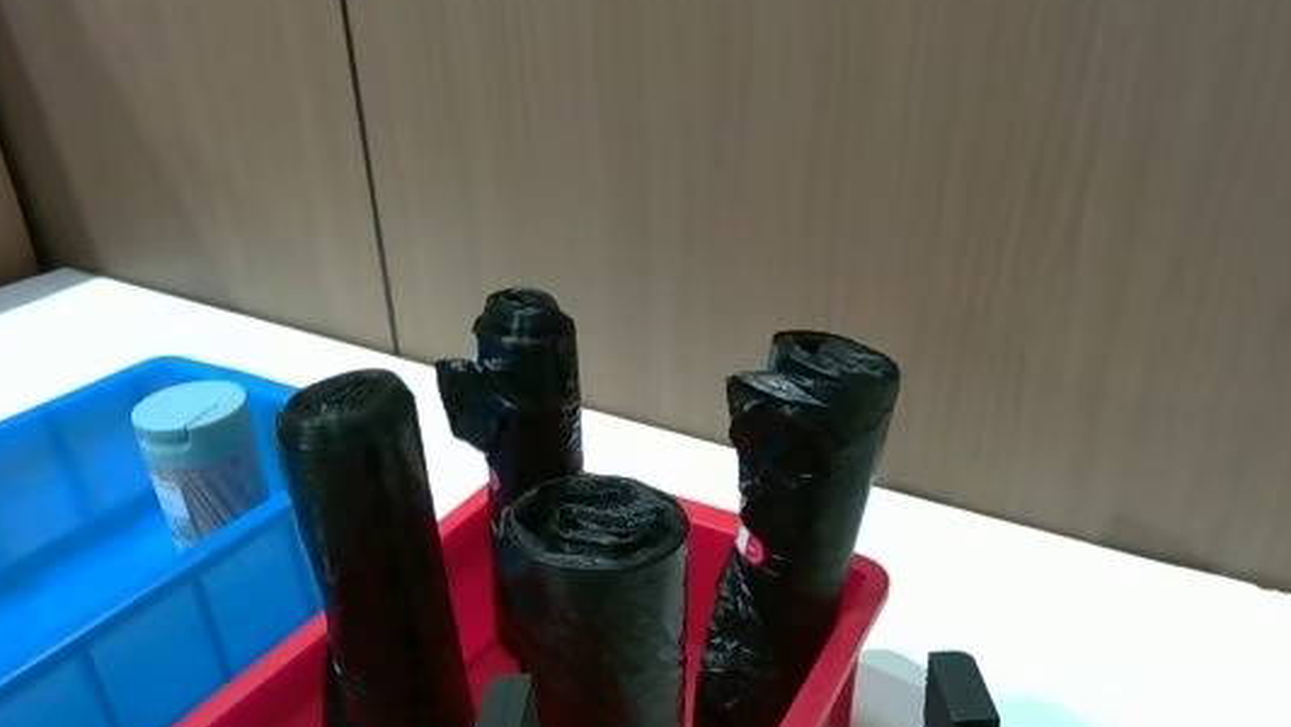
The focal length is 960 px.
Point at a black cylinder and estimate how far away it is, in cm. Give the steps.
Position in the image: (393, 689)
Opposite edges: (323, 596), (445, 573)
Size in the image = √((445 − 323)² + (596 − 573)²) = 124 px
Physical size ≈ 3.7 cm
Distance from the camera = focal length × physical size / size in the image = 960 × 3.7 / 124 = 28.6 cm
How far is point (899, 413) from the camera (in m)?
0.533
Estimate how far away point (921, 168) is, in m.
0.469
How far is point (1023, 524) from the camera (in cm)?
52.6
